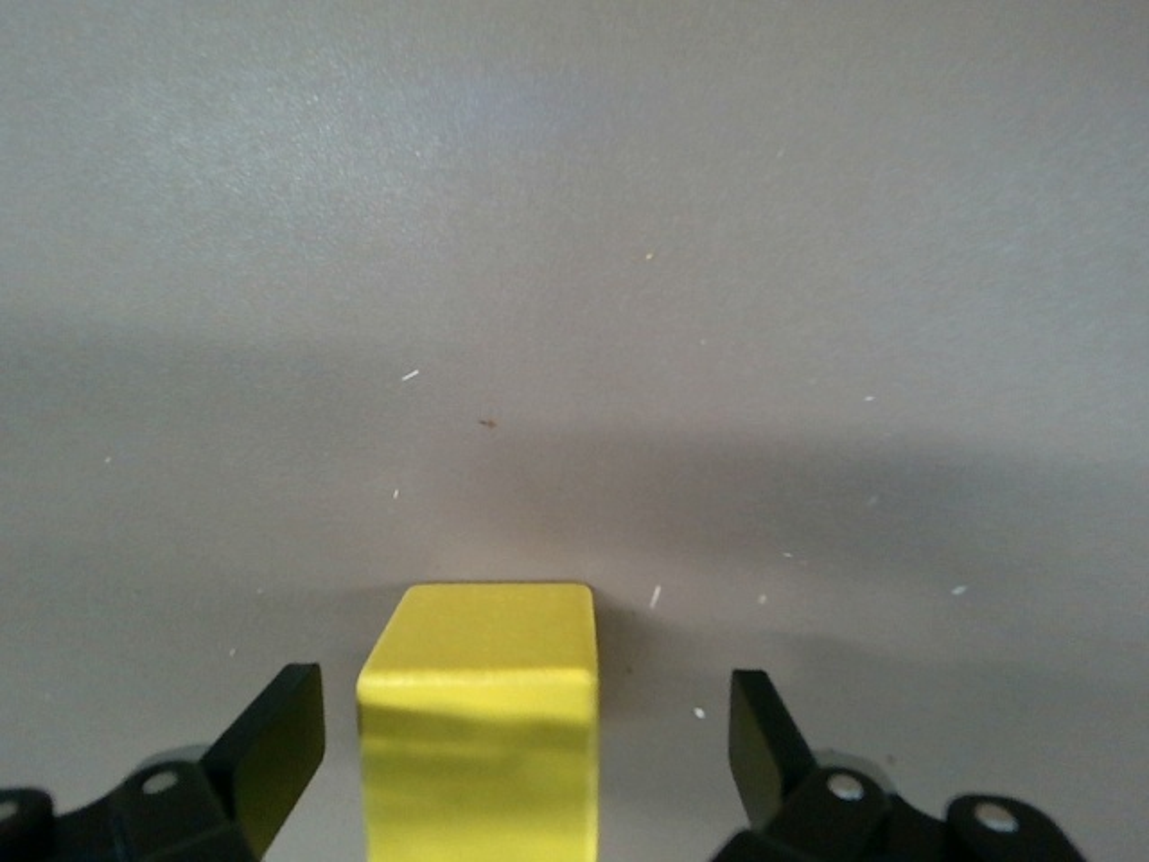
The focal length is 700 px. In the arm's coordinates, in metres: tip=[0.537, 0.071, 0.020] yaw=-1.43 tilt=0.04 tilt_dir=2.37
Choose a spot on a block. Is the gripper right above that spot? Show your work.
Block: pixel (480, 721)
Where the gripper would land: (533, 686)
Error right in the picture ≈ -0.009 m
Error up in the picture ≈ 0.004 m
Picture right, in the arm's axes = (cos(yaw), sin(yaw)) = (cos(-1.43), sin(-1.43)) = (0.140, -0.990)
Picture up, in the arm's axes = (-sin(yaw), cos(yaw)) = (0.990, 0.140)
Move = error right × picture right + error up × picture up = -0.009 × (0.140, -0.990) + 0.004 × (0.990, 0.140) = (0.003, 0.009) m
New position = tip + move = (0.537, 0.071) + (0.003, 0.009) = (0.540, 0.080) m
Length of the move = √(0.003² + 0.009²) = 0.009 m
Lined up (within 0.02 m)? 0.009 < 0.02, so yes
